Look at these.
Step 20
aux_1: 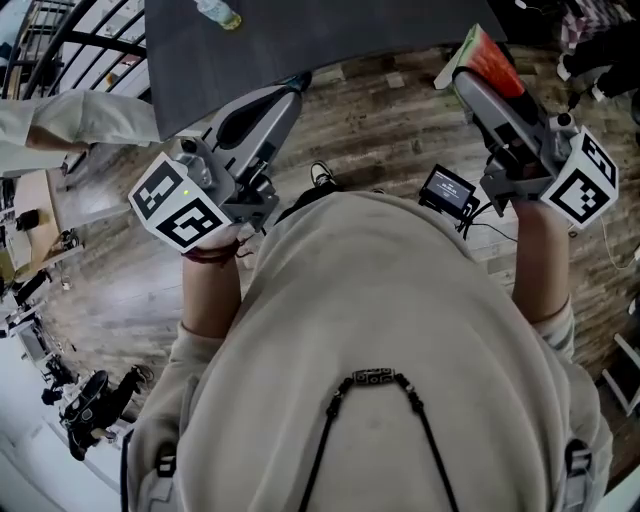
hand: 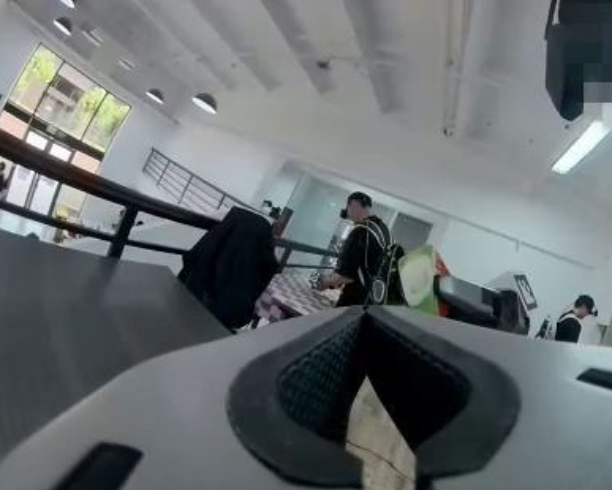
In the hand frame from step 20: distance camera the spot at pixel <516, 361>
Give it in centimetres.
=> 5 cm.
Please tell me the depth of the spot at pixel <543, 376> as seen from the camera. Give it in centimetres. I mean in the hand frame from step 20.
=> 4 cm.
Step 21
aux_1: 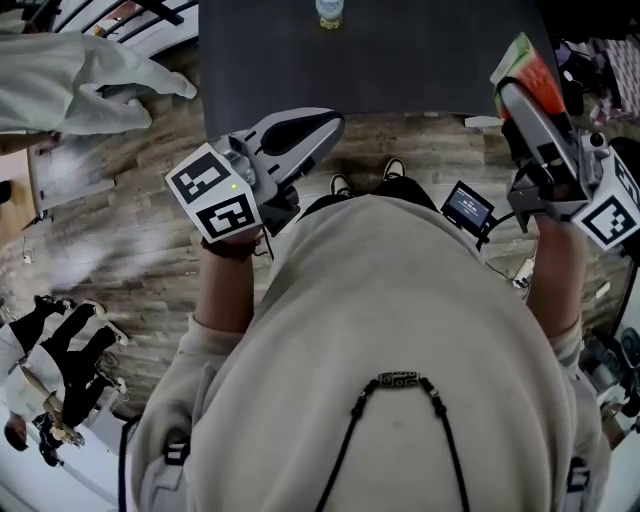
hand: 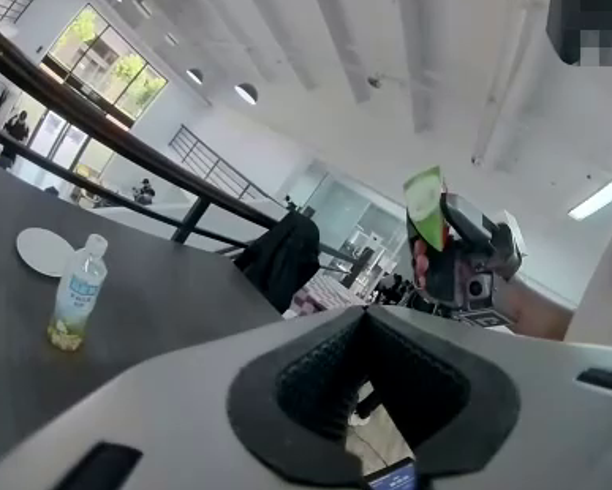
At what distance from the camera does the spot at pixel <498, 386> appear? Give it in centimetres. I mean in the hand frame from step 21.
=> 5 cm.
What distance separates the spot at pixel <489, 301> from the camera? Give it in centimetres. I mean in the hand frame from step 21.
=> 23 cm.
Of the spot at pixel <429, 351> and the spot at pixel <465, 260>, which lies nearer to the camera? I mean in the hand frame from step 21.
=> The spot at pixel <429, 351>.
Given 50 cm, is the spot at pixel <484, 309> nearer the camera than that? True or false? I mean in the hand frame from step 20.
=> True.
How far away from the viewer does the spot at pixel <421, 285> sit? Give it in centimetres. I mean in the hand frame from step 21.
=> 28 cm.
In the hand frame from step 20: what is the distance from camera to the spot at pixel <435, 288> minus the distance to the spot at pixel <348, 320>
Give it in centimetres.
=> 13 cm.
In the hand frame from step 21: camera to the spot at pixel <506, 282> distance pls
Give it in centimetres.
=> 24 cm.
